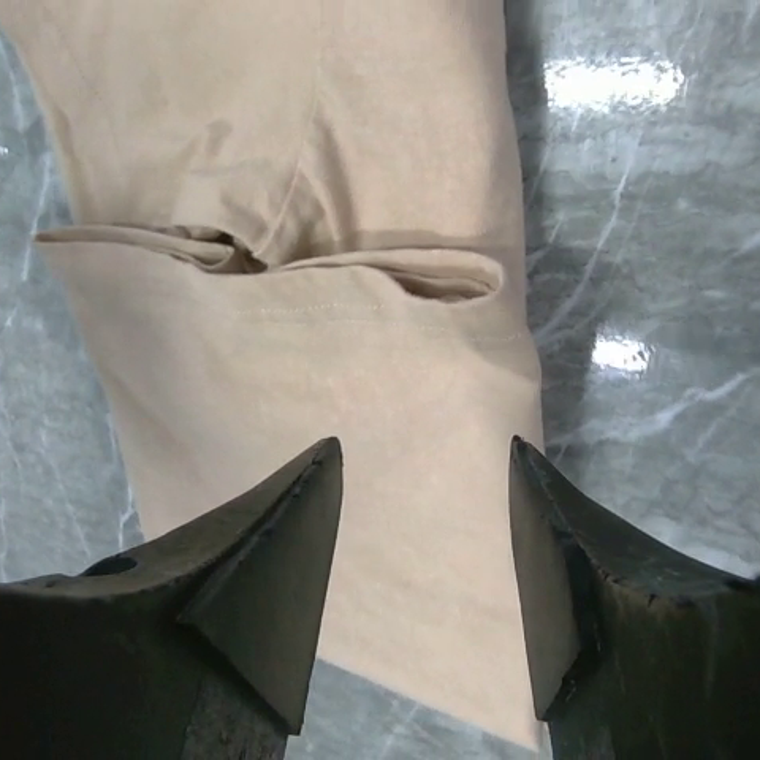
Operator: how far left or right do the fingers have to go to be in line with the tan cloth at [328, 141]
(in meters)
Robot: left by 0.031 meters
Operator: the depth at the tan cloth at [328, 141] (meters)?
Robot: 0.191 meters
